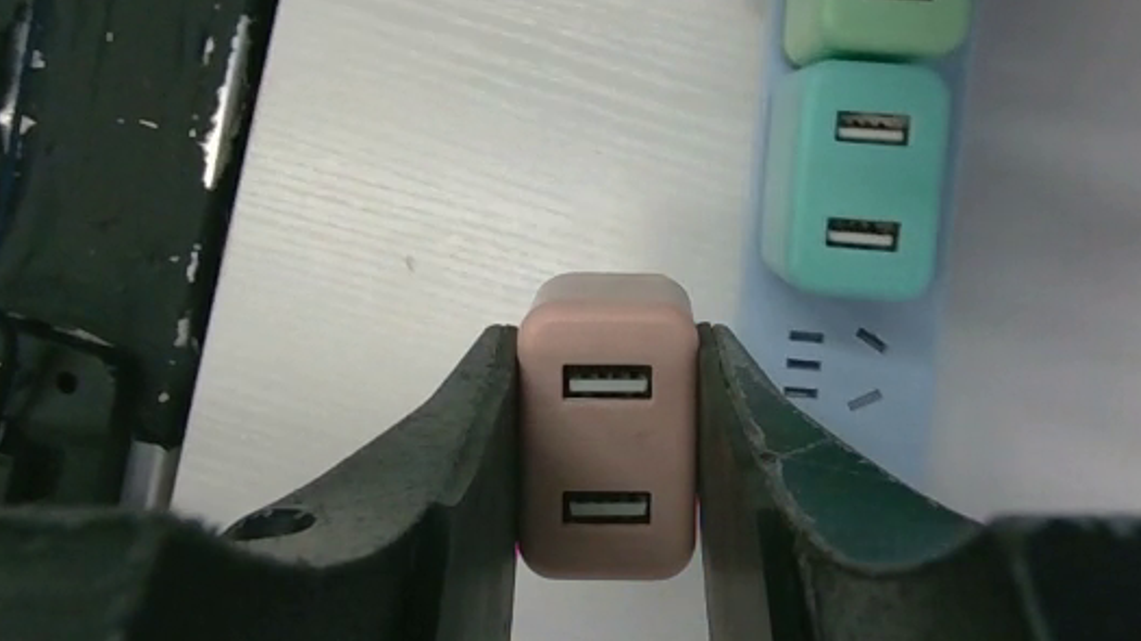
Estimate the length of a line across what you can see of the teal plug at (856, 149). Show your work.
Actual size: about 4.0 cm
Endpoints: (843, 295), (864, 64)
Apparent size = sqrt((864 - 843)^2 + (295 - 64)^2) = 232 px
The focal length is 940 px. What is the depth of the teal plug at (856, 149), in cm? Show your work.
Depth = focal length * actual size / apparent size = 940 * 4.0 / 232 = 16.2 cm
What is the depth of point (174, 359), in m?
0.26
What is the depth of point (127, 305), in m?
0.26
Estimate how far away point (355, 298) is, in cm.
25.4
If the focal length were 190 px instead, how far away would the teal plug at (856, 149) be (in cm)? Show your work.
Depth = focal length * actual size / apparent size = 190 * 4.0 / 232 = 3.3 cm
